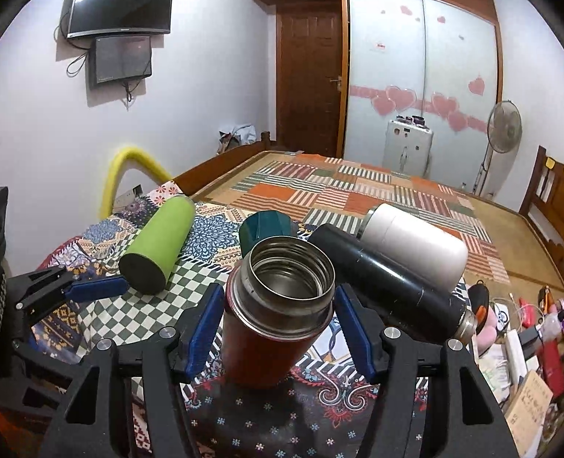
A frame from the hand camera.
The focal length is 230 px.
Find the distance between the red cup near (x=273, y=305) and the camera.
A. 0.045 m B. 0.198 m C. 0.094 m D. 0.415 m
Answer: C. 0.094 m
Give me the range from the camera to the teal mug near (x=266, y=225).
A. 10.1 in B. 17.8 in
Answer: A. 10.1 in
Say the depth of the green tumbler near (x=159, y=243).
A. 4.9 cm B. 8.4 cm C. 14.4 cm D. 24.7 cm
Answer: D. 24.7 cm
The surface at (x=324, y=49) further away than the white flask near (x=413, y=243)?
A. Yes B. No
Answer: A. Yes
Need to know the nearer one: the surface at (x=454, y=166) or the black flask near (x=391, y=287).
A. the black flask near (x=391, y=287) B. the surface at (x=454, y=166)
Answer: A. the black flask near (x=391, y=287)
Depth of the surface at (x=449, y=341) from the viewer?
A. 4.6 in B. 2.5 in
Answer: B. 2.5 in
